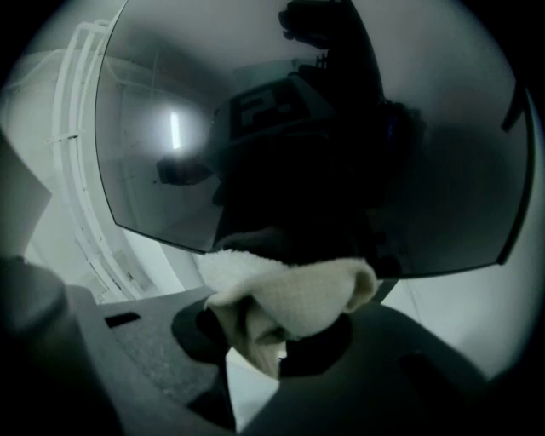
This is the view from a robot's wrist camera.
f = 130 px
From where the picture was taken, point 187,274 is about 75.5 cm away.
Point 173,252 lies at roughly 65.5 cm from the camera.
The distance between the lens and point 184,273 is 73.1 cm.
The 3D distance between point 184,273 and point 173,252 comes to 18.4 cm.
